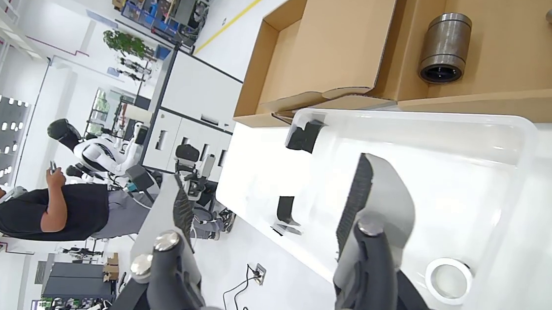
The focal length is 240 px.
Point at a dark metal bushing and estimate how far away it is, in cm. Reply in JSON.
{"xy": [446, 48], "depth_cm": 27.7}
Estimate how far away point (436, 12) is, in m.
0.324
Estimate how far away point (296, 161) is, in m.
0.520
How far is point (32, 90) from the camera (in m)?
4.445
